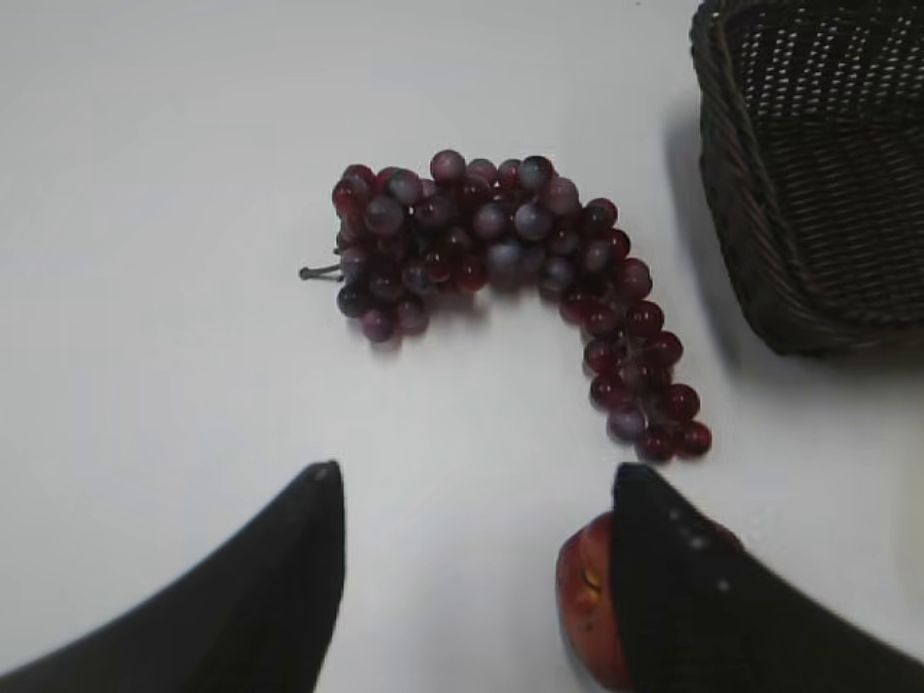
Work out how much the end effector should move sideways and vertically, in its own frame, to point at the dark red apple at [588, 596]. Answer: Move the gripper 4.9 cm to the right and 14.1 cm down.
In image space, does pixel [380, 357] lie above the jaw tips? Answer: Yes.
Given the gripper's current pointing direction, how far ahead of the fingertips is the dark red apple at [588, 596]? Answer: Estimated 14.2 cm.
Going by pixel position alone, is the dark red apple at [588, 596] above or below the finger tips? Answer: The dark red apple at [588, 596] appears below the finger tips in the photo.
